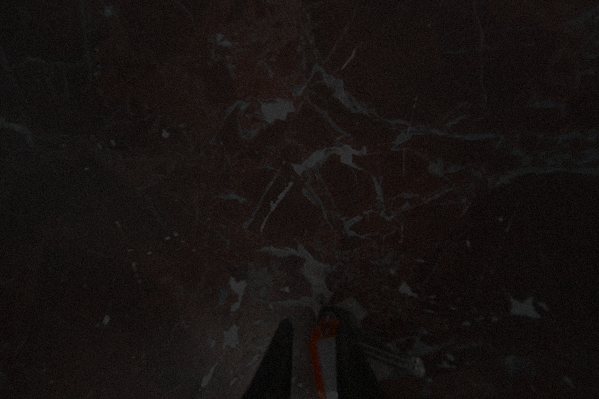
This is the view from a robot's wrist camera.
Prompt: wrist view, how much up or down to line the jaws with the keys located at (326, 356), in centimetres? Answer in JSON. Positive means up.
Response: {"up_cm": -2.5}

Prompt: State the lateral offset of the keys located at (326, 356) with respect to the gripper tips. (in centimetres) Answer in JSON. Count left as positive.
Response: {"left_cm": -0.9}

